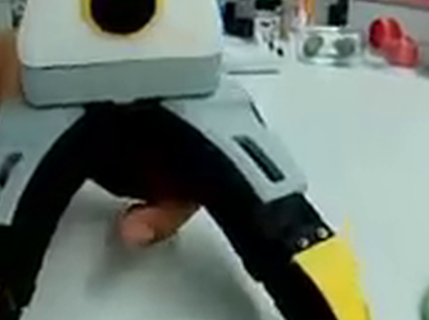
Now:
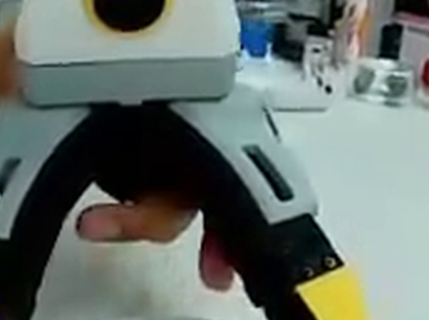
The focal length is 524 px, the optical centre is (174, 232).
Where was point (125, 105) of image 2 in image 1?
moved
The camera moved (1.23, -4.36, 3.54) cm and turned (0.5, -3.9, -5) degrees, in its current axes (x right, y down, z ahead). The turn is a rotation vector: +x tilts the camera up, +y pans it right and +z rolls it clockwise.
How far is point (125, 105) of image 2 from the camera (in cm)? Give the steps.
Same point in image 1: it moved, so can't triangulate
Estimated depth ≈ 18.2 cm
